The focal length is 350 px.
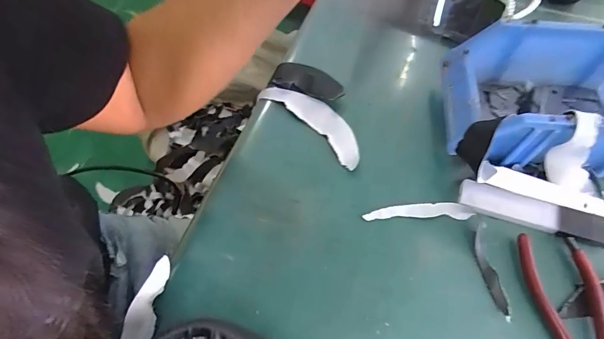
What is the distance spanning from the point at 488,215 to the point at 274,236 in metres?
0.188

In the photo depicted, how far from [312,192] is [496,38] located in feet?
0.745

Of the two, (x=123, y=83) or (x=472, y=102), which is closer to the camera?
(x=123, y=83)

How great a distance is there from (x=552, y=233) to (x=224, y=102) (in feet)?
2.595

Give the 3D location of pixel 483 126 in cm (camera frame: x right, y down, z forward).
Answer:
(15.6, -3.7, 30.3)

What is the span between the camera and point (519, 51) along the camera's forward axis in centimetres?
34.4

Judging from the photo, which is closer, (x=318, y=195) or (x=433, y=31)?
(x=318, y=195)

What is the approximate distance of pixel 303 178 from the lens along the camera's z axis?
0.334 m

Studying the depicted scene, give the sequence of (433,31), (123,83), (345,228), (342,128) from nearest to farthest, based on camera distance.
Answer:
(123,83) < (345,228) < (342,128) < (433,31)

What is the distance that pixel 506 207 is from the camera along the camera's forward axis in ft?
1.004

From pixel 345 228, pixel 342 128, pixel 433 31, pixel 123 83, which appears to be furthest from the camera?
pixel 433 31

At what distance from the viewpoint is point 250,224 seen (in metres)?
0.311

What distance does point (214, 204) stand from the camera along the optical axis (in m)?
0.319

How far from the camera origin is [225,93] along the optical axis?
0.926 metres

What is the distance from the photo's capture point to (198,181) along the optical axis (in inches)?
35.75

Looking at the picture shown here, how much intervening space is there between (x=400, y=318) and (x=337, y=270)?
0.195 ft

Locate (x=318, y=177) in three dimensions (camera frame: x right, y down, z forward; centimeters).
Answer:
(1.5, 0.8, 33.4)

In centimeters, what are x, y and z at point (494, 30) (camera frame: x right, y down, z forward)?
(18.1, -13.1, 33.1)

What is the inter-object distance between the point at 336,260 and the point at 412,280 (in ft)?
0.210

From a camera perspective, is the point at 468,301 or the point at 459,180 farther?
the point at 459,180

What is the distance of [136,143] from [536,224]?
93.8 centimetres

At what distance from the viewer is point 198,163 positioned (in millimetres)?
906

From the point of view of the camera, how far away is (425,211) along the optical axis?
1.029ft
